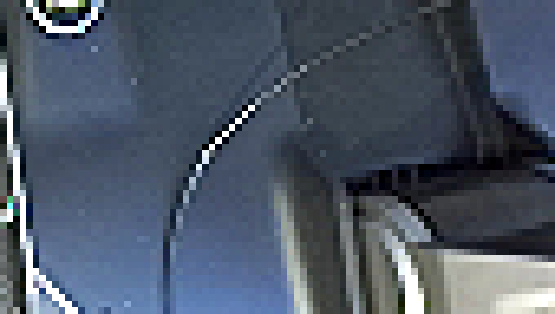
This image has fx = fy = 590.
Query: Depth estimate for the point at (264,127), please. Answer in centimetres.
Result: 46.8 cm
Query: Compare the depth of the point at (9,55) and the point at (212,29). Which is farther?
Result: The point at (212,29)
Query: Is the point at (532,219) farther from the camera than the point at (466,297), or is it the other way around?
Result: The point at (532,219)
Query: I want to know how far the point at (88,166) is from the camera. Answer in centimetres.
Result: 41.0 cm
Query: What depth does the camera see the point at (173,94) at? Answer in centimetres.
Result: 44.3 cm
